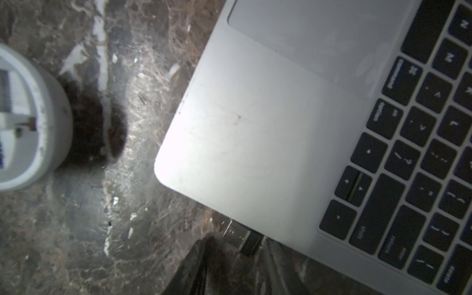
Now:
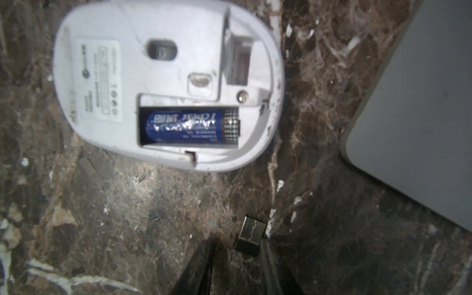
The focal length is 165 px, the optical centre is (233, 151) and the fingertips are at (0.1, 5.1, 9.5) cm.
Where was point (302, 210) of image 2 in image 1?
[138, 226]
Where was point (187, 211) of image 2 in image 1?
[22, 231]
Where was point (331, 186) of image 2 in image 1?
[164, 202]
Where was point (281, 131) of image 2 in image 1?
[113, 149]
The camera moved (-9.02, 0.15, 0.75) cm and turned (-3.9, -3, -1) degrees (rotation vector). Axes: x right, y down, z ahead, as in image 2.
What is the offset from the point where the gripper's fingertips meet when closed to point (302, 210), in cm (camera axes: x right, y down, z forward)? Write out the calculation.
Match in image 1: (138, 226)
Lens distortion: small
Without the rotation = (138, 226) rotated by (3.9, 3, 1) degrees = (150, 210)
Disparity in x = 150 − 302 = -152 px
Pixels from centre = 150 − 233 = -83 px
Depth = (focal length × move right − pixels from centre × move ahead) / disparity = (165 × (-9.02) − (-83) × 0.75) / (-152) = (-1488.3 − (-62.25)) / (-152) = -1426.05 / (-152) = 9.4 cm
Right of the camera ≈ 3.9 cm
Down from the camera ≈ 3.1 cm
Offset = (right, down, depth) − fingertips = (3.9, 3.1, 9.4) − (0.1, 5.1, 9.5) = (3.8, -2.0, -0.1) cm
Between the fingers? maybe
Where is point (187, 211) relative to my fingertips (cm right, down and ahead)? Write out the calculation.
Match in image 1: (22, 231)
Lens distortion: small
Without the rotation = (22, 231) rotated by (3.9, 3, 1) degrees = (48, 210)
Disparity in x = 48 − 187 = -139 px
Pixels from centre = 48 − 233 = -185 px
Depth = (focal length × move right − pixels from centre × move ahead) / disparity = (165 × (-9.02) − (-185) × 0.75) / (-139) = (-1488.3 − (-138.75)) / (-139) = -1349.55 / (-139) = 9.7 cm
Right of the camera ≈ -2.7 cm
Down from the camera ≈ 3.3 cm
Offset = (right, down, depth) − fingertips = (-2.7, 3.3, 9.7) − (0.1, 5.1, 9.5) = (-2.8, -1.8, 0.2) cm
Between the fingers? maybe
